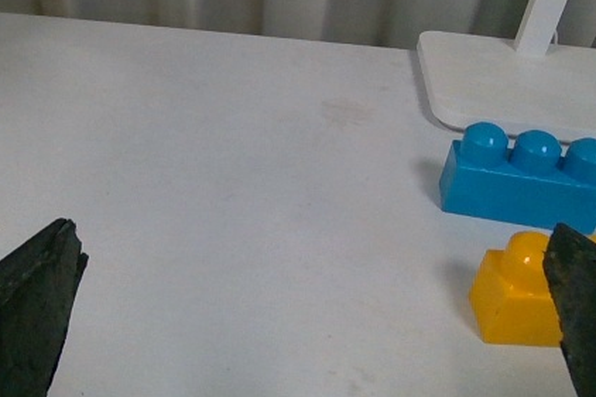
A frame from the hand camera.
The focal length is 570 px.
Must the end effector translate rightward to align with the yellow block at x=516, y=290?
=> yes
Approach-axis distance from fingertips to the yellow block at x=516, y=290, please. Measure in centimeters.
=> 12.3 centimeters more.
